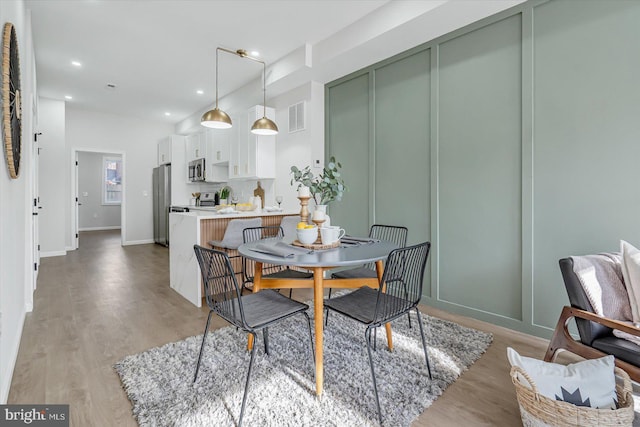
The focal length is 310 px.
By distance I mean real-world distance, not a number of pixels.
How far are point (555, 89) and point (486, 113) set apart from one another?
19.4 inches

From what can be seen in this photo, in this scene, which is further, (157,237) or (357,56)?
(157,237)

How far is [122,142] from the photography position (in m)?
6.88

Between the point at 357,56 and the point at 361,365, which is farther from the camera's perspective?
the point at 357,56

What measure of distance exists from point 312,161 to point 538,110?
8.21 ft

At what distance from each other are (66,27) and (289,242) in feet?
11.7

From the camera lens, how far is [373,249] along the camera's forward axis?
6.34 feet

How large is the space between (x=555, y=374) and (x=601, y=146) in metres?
1.62

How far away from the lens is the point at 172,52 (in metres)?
3.84

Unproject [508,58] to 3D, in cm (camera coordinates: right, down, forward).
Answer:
(157, -129, 254)

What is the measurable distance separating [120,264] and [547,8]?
20.1 feet

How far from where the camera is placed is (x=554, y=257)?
2.33 metres

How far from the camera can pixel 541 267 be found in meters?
2.39

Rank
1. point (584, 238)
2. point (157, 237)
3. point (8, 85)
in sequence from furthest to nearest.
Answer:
point (157, 237)
point (584, 238)
point (8, 85)

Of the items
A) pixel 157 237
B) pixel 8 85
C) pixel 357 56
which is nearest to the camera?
pixel 8 85

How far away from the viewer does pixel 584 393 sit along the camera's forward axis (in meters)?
1.39

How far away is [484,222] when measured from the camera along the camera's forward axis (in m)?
2.72

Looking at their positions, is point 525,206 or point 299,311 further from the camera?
point 525,206

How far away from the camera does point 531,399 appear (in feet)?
4.42

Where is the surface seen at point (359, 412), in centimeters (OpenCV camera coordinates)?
(20, 101, 154)

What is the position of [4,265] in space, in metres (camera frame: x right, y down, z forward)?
(-1.74, 0.29, 1.68)

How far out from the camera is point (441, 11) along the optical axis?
251 cm

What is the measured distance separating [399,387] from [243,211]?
2889mm
